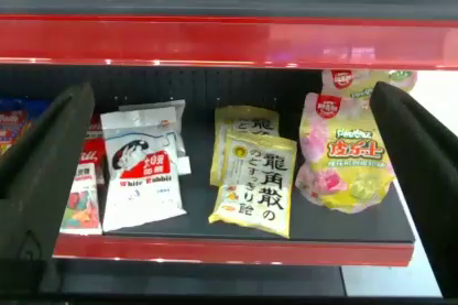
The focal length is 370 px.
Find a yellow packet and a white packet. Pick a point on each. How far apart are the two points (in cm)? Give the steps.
Yellow packet: pixel (253, 183), depth ≈ 63.8 cm
White packet: pixel (140, 178), depth ≈ 63.6 cm
Gap across the image ≈ 19.8 cm
Depth gap = 63.8 − 63.6 = 0.2 cm
Distance = √(gap across the image² + depth gap²) = √(19.8² + 0.2²) = 19.8 cm
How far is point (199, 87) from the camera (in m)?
0.763
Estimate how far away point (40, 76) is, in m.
0.750
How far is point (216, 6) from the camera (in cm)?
28.5
